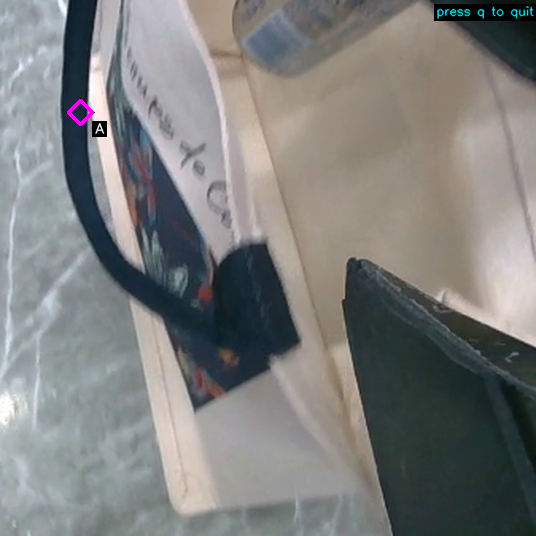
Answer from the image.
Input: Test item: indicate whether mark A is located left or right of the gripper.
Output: left
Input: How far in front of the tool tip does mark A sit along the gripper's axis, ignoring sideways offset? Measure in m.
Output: 0.164
